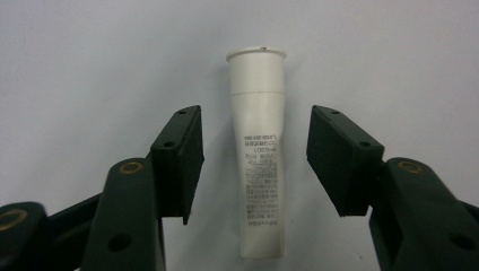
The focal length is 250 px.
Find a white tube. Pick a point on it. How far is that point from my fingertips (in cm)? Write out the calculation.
Where the fingertips would meet: at (261, 140), depth ≈ 11.2 cm
White tube: at (257, 69), depth ≈ 10.2 cm
Ahead = object depth − fingertip depth = 10.2 − 11.2 = -1.0 cm
Right of the fingertips ≈ -0.3 cm
Down from the fingertips ≈ -2.9 cm
Total distance = √(ahead² + right² + down²) = √((-1.0)² + (-0.3)² + (-2.9)²) = 3.1 cm
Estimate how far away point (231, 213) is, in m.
0.127
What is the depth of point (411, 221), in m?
0.053
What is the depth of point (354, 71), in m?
0.124
